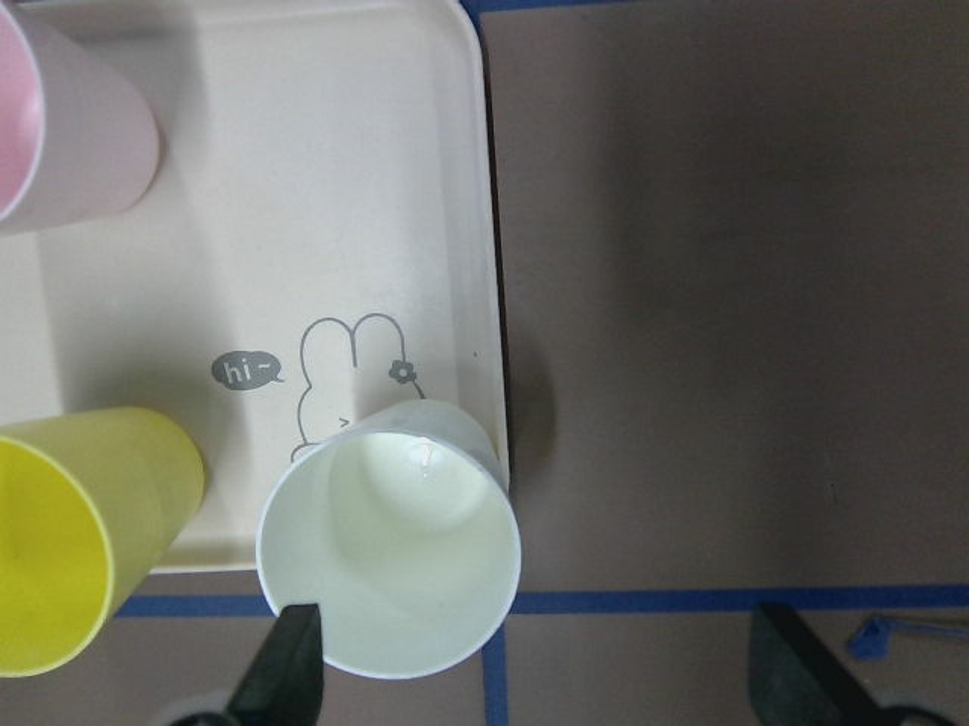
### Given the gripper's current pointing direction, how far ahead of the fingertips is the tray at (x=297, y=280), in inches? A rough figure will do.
about 5 in

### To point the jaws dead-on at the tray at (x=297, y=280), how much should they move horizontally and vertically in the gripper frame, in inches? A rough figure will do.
3 in to the left and 3 in up

